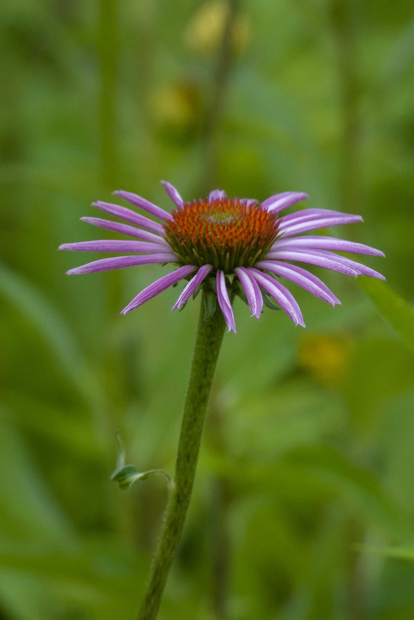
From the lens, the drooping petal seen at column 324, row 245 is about 25.2 cm away.
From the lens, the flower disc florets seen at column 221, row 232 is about 26.0 cm away.
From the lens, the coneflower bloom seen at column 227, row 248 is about 25.0 cm away.
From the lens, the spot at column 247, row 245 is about 25.5 cm away.
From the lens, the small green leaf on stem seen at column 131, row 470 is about 24.6 cm away.
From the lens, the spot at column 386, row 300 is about 26.7 cm away.
